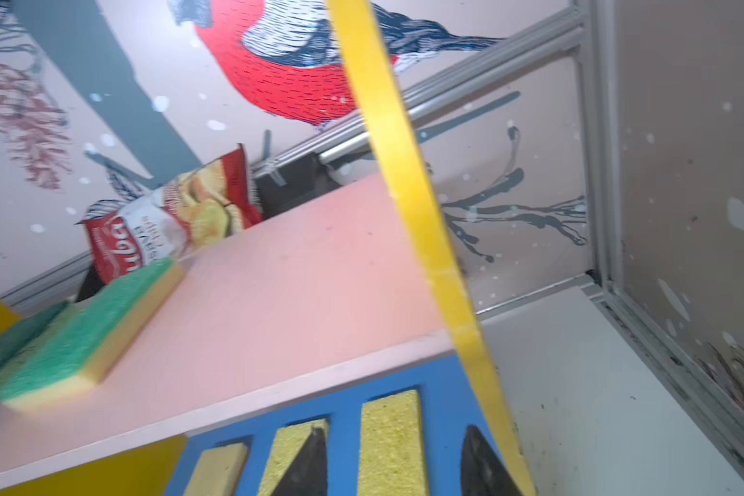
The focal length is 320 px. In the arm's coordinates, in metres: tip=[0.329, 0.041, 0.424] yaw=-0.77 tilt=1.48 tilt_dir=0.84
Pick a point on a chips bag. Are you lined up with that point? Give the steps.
Chips bag: at (201, 208)
Going straight down, the gripper lands at: (400, 456)
Gap right in the picture ~ -0.264 m
Gap up in the picture ~ 0.338 m
Picture right, in the arm's axes = (cos(yaw), sin(yaw)) = (cos(-0.77), sin(-0.77)) = (0.718, -0.696)
Picture up, in the arm's axes = (-sin(yaw), cos(yaw)) = (0.696, 0.718)
Move = gap right * picture right + gap up * picture up = -0.264 * (0.718, -0.696) + 0.338 * (0.696, 0.718) = (0.046, 0.426) m
New position = tip + move = (0.329, 0.041) + (0.046, 0.426) = (0.375, 0.467) m
Length of the move = sqrt(0.046**2 + 0.426**2) = 0.428 m
Lined up (within 0.02 m)? 0.428 >= 0.02, so no
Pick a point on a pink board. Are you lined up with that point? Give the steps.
Pink board: at (301, 307)
Going straight down, the gripper lands at: (400, 456)
Gap right in the picture ~ -0.057 m
Gap up in the picture ~ 0.086 m
Picture right, in the arm's axes = (cos(yaw), sin(yaw)) = (cos(-0.77), sin(-0.77)) = (0.718, -0.696)
Picture up, in the arm's axes = (-sin(yaw), cos(yaw)) = (0.696, 0.718)
Move = gap right * picture right + gap up * picture up = -0.057 * (0.718, -0.696) + 0.086 * (0.696, 0.718) = (0.019, 0.101) m
New position = tip + move = (0.329, 0.041) + (0.019, 0.101) = (0.348, 0.142) m
Length of the move = sqrt(0.019**2 + 0.101**2) = 0.103 m
Lined up (within 0.02 m)? 0.103 >= 0.02, so no
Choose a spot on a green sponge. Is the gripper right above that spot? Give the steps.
Green sponge: at (71, 363)
Going straight down, the gripper lands at: (400, 456)
Gap right in the picture ~ -0.214 m
Gap up in the picture ~ 0.086 m
Picture right, in the arm's axes = (cos(yaw), sin(yaw)) = (cos(-0.77), sin(-0.77)) = (0.718, -0.696)
Picture up, in the arm's axes = (-sin(yaw), cos(yaw)) = (0.696, 0.718)
Move = gap right * picture right + gap up * picture up = -0.214 * (0.718, -0.696) + 0.086 * (0.696, 0.718) = (-0.094, 0.211) m
New position = tip + move = (0.329, 0.041) + (-0.094, 0.211) = (0.235, 0.252) m
Length of the move = sqrt((-0.094)**2 + 0.211**2) = 0.231 m
Lined up (within 0.02 m)? 0.231 >= 0.02, so no
